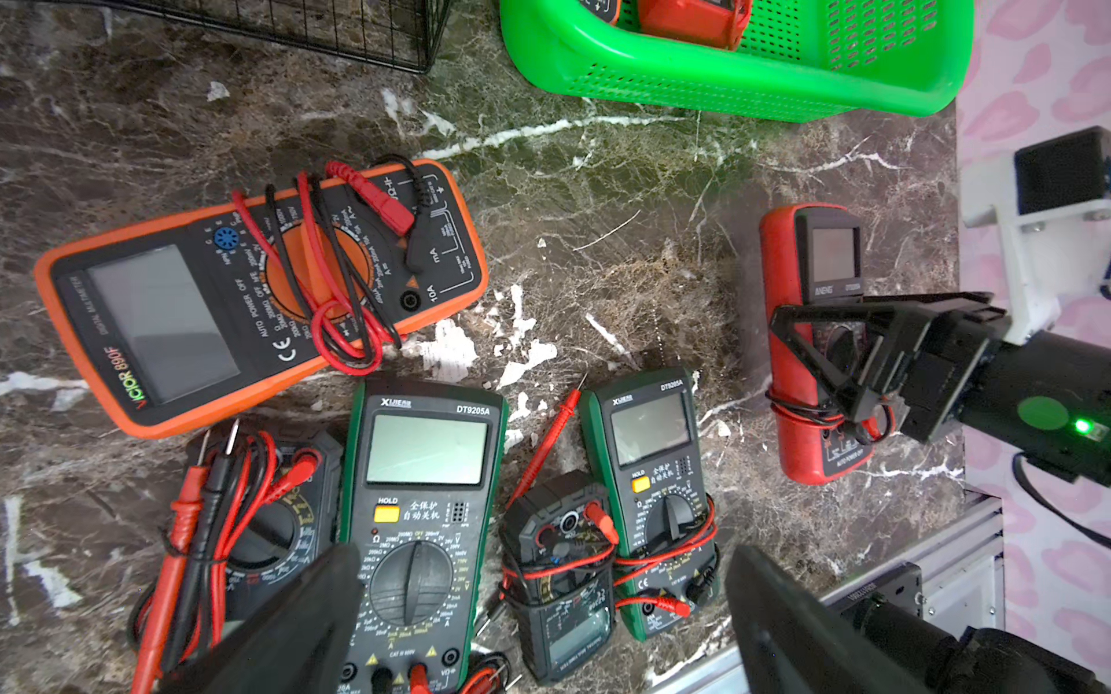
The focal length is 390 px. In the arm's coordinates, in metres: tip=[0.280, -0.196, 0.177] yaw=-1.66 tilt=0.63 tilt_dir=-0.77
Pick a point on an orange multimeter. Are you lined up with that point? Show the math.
Orange multimeter: at (258, 288)
Going straight down, the gripper lands at: (440, 443)
Gap right in the picture ≈ -0.081 m
Gap up in the picture ≈ 0.075 m
Picture right, in the arm's axes = (cos(yaw), sin(yaw)) = (cos(-1.66), sin(-1.66)) = (-0.089, -0.996)
Picture up, in the arm's axes = (-sin(yaw), cos(yaw)) = (0.996, -0.089)
Move = gap right × picture right + gap up × picture up = -0.081 × (-0.089, -0.996) + 0.075 × (0.996, -0.089) = (0.082, 0.074) m
Goal = tip + move = (0.280, -0.196) + (0.082, 0.074) = (0.362, -0.122) m
Length of the move = √(0.082² + 0.074²) = 0.110 m
Lined up (within 0.02 m)? 0.110 ≥ 0.02, so no
